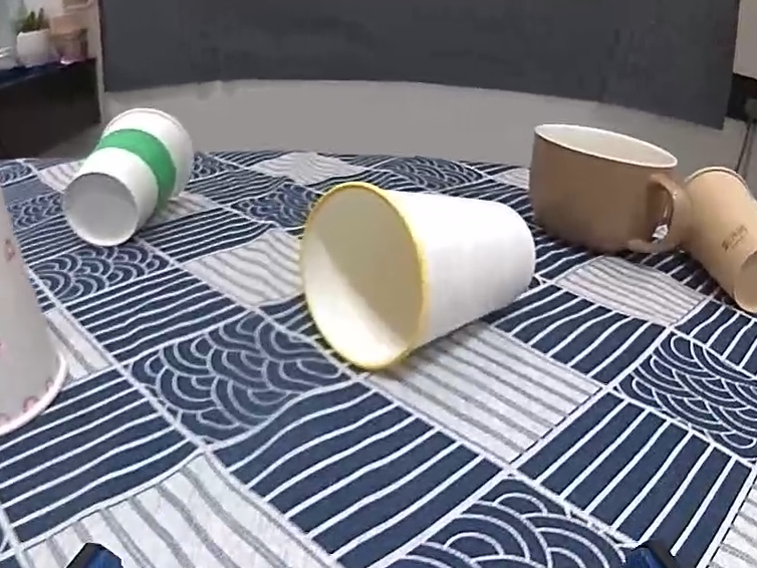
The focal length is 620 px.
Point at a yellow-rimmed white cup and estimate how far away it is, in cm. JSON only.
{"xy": [392, 285], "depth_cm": 25.1}
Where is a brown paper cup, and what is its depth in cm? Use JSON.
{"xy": [731, 235], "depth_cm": 31.5}
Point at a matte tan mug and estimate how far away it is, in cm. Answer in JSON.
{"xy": [603, 190], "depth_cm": 34.2}
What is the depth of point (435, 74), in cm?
95.5
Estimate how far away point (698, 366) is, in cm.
26.9
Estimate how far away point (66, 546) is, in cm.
17.0
